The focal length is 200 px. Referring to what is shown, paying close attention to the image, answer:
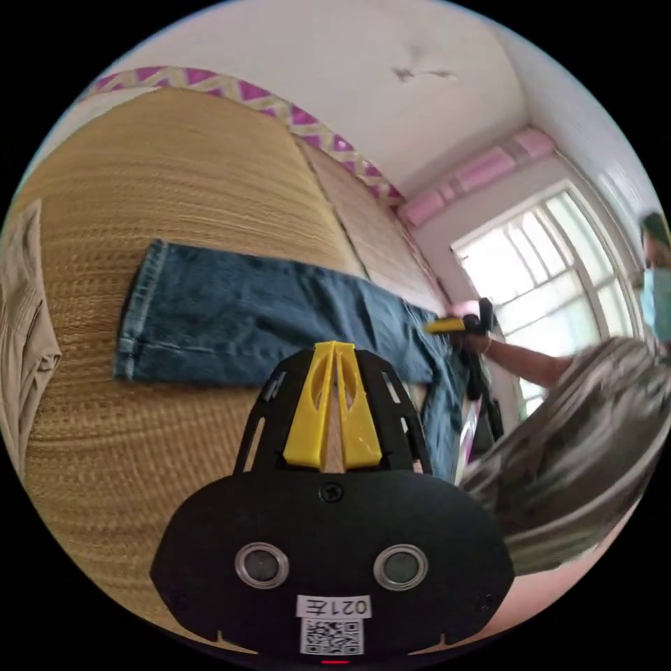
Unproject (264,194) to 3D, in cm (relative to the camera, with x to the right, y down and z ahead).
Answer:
(-19.7, -39.5, 41.9)

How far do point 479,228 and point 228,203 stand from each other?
2.48 meters

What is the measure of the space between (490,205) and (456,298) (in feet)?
3.99

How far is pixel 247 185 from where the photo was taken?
15.18 inches

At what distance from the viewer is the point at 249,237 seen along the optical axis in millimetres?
333

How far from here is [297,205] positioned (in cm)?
50.6

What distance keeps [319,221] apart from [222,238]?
1.226ft

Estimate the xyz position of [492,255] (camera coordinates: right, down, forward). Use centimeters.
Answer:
(176.8, -99.9, 172.7)

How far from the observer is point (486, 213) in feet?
5.11

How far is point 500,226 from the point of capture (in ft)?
5.14

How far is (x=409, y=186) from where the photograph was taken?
1.92 meters

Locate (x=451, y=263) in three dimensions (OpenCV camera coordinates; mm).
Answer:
(1306, -918, 1966)

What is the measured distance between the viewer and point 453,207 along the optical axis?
179.9cm

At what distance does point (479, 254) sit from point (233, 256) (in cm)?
253.6

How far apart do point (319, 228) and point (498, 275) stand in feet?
7.36

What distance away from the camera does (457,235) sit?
185.6 cm

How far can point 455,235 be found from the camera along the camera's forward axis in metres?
1.87
